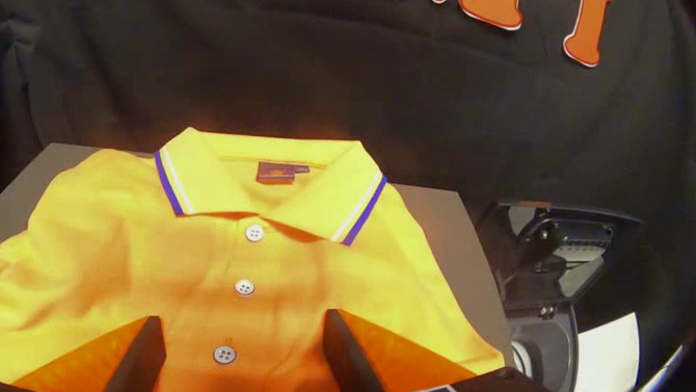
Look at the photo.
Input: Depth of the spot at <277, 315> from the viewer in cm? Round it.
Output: 15
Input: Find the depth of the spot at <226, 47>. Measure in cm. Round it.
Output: 55
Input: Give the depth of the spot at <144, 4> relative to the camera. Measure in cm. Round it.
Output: 45
